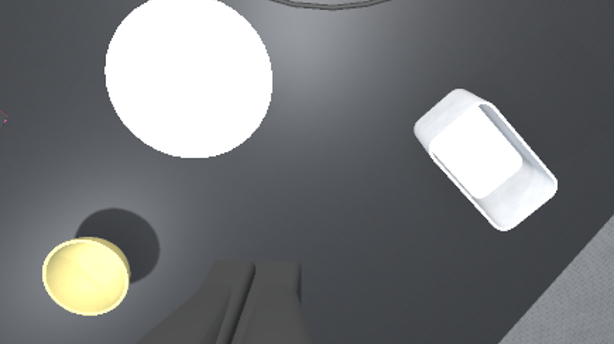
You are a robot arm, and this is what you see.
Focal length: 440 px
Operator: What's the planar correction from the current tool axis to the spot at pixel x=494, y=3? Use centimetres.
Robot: 16.1 to the right / 8.2 up
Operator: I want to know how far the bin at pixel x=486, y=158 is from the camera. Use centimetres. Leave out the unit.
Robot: 42.9
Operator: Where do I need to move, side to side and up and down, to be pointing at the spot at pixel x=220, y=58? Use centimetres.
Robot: 9.0 to the left / 3.3 up
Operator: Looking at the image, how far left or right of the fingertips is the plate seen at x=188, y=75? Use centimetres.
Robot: 12.0 to the left
